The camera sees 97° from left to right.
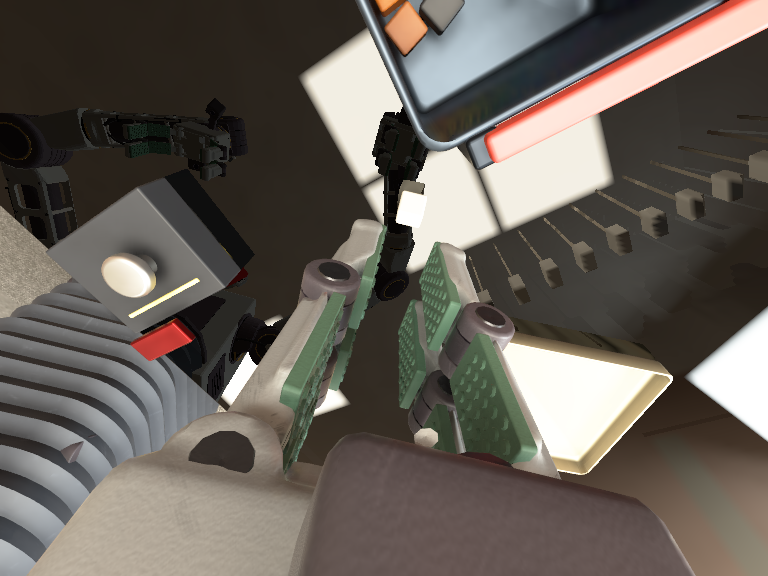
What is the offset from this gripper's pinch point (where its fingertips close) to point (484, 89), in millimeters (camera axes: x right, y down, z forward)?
(54, -118, 54)

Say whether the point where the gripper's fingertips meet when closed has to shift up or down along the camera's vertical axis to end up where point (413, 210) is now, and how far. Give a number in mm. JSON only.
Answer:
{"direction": "up", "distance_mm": 66}

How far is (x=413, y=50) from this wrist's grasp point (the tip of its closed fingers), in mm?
191

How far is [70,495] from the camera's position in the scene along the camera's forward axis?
0.422 meters

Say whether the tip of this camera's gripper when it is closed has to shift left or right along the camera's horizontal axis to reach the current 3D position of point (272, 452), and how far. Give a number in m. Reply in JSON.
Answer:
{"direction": "left", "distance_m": 0.019}

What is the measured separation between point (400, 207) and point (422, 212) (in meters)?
0.017

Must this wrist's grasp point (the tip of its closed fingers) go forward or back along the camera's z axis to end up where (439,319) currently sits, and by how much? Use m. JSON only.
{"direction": "back", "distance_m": 0.030}

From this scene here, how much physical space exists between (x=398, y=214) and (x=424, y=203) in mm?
22

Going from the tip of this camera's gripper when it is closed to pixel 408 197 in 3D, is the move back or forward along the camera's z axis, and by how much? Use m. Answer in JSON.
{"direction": "forward", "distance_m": 0.125}

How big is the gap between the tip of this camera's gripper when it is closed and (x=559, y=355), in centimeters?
29.2

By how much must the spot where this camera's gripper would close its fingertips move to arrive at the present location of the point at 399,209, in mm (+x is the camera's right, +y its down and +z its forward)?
(9, -67, 122)

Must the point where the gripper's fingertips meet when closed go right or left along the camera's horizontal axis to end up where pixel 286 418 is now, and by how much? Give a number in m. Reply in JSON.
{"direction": "left", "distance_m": 0.020}

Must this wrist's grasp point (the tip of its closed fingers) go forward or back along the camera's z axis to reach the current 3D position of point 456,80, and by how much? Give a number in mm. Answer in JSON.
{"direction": "forward", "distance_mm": 99}

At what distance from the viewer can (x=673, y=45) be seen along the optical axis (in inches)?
3.80

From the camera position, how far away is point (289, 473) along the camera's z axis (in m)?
0.050

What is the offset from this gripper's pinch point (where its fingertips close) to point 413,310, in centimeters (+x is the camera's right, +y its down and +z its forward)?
(1.0, 0.3, 1.1)

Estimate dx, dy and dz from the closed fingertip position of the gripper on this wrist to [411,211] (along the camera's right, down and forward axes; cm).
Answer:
(1.8, -6.5, 12.2)

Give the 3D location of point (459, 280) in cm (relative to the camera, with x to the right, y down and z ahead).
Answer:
(2.5, -0.2, 11.2)

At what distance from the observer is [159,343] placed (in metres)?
0.299

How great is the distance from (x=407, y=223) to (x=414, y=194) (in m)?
0.023
